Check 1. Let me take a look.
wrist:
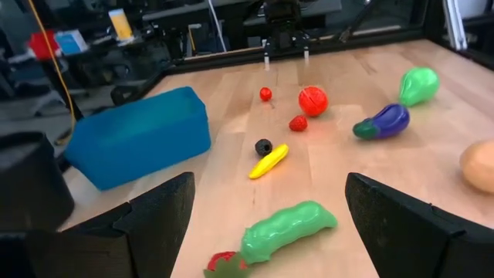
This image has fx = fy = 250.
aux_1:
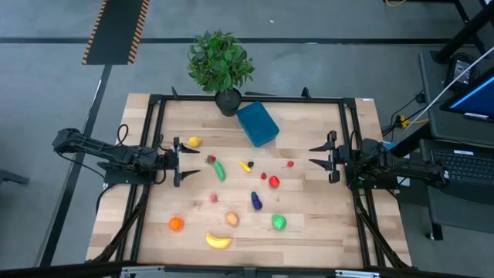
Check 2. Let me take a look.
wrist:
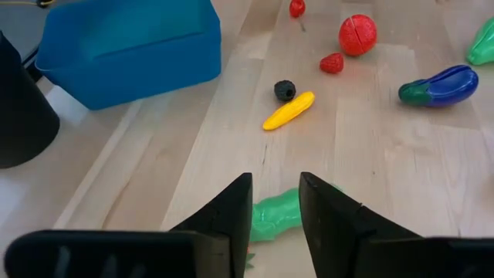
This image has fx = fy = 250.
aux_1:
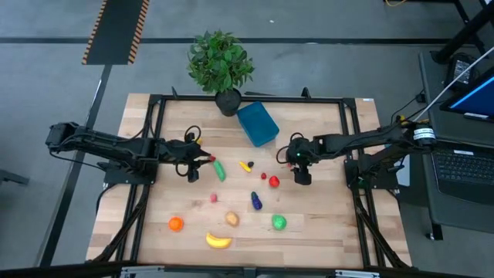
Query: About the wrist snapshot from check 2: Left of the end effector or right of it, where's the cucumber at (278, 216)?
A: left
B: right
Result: B: right
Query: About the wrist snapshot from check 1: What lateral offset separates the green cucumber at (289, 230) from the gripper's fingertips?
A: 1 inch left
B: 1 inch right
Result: B: 1 inch right
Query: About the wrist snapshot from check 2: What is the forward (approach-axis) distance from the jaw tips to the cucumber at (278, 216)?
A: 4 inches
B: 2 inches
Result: B: 2 inches
